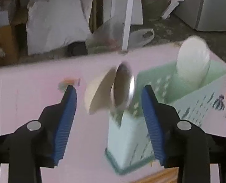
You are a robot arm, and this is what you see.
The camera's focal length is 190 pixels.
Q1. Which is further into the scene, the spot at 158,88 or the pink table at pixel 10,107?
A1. pink table at pixel 10,107

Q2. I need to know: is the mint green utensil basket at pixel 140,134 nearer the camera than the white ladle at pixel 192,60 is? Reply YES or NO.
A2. YES

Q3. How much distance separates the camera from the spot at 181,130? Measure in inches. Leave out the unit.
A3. 3.1

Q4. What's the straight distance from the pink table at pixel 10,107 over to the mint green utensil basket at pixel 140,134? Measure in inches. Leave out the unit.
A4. 10.9

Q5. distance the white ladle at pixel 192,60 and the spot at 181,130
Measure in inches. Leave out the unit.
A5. 8.3

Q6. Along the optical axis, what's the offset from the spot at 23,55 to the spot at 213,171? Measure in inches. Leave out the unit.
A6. -40.3

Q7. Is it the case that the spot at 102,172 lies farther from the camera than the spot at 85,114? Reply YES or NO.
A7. NO

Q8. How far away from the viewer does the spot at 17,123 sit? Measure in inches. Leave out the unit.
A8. 12.7

